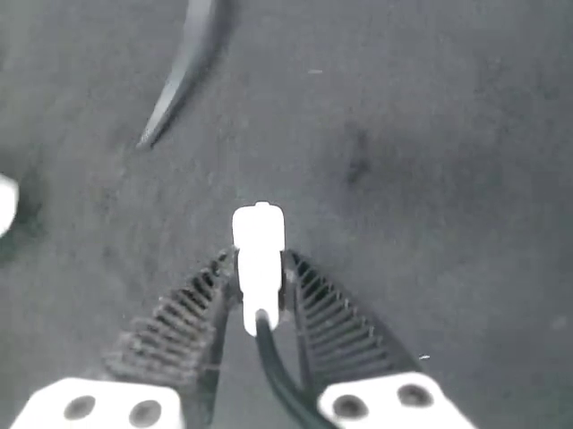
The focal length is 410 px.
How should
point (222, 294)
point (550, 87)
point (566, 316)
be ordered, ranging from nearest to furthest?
point (222, 294), point (550, 87), point (566, 316)

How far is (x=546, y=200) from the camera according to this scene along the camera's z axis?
0.554 ft

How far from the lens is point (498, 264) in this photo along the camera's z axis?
0.176 meters

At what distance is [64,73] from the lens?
15.9 centimetres

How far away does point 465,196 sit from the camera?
0.169 metres

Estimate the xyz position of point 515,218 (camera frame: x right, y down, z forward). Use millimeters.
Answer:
(98, 4, 171)

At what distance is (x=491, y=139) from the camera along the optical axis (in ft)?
0.534

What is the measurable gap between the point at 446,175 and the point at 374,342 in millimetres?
102

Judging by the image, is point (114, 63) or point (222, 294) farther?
point (114, 63)

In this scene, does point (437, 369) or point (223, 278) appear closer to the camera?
point (223, 278)

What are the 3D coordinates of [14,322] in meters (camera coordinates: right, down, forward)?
(-0.122, 0.052, 0.186)

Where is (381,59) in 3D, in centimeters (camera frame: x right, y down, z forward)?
(3.8, -5.7, 15.6)

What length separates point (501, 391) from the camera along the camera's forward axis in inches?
7.60

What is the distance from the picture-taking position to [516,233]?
17.2 cm

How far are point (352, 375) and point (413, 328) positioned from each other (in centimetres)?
11.5

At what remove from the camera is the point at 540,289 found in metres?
0.178

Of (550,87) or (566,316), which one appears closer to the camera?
(550,87)

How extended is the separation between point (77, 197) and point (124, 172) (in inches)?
0.93

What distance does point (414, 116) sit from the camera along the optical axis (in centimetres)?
16.1

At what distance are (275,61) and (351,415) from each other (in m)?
0.127

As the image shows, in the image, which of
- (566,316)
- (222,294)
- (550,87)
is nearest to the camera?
(222,294)

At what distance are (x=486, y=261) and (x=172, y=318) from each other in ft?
0.457

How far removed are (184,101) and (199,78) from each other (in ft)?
0.035
